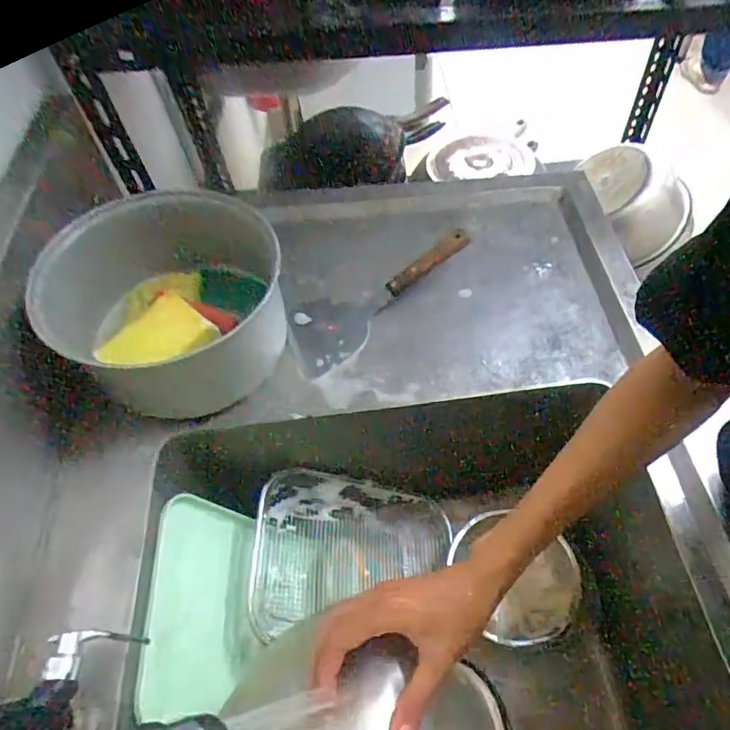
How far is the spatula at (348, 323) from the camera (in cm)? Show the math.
Edge pixels: (290, 326), (470, 242)
Actual span ≈ 24.4 cm
Apparent span = √((470 - 290)² + (326 - 242)²) = 199 px
Focal length ≈ 530 px
Depth = focal length × actual span / apparent span = 530 × 24.4 / 199 = 65.0 cm
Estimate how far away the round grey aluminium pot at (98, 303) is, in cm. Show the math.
Edge pixels: (24, 307), (285, 307)
Actual span ≈ 29.0 cm
Apparent span = 285 - 24 = 261 px
Depth = focal length × actual span / apparent span = 530 × 29.0 / 261 = 58.9 cm
